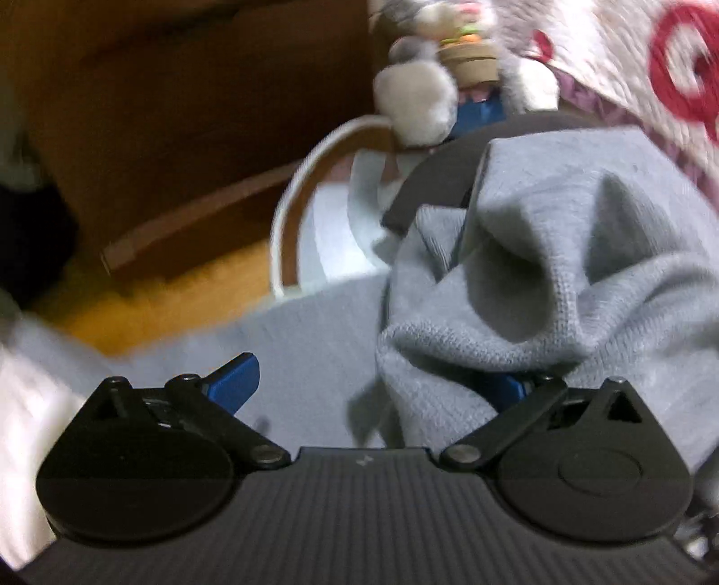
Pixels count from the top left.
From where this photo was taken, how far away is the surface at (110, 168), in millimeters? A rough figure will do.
207

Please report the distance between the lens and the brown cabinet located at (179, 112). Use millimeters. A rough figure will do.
222

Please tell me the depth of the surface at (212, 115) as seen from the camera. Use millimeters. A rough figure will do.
244

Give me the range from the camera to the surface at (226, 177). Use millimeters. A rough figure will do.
298

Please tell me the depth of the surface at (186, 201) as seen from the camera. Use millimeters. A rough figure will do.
284

